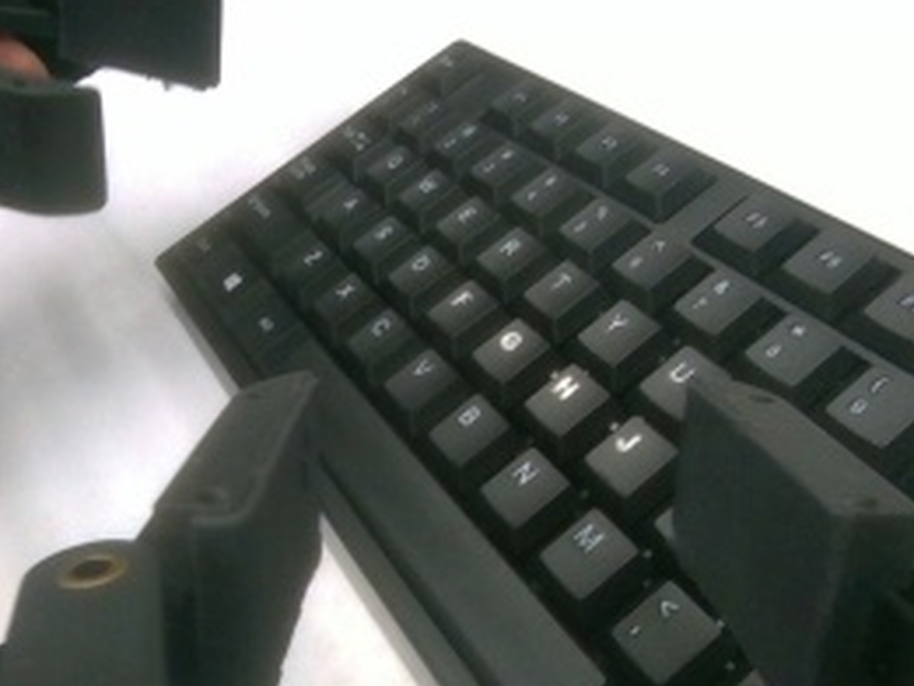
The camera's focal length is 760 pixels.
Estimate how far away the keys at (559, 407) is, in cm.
16.1
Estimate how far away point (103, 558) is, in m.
0.066
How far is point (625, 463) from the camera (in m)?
0.145
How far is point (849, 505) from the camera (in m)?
0.069
